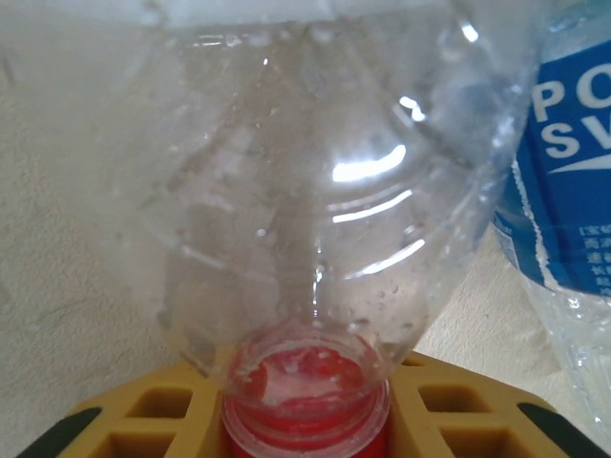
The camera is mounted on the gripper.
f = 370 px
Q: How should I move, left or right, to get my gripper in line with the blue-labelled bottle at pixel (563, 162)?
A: right
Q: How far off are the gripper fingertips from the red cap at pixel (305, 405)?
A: 0.031 m
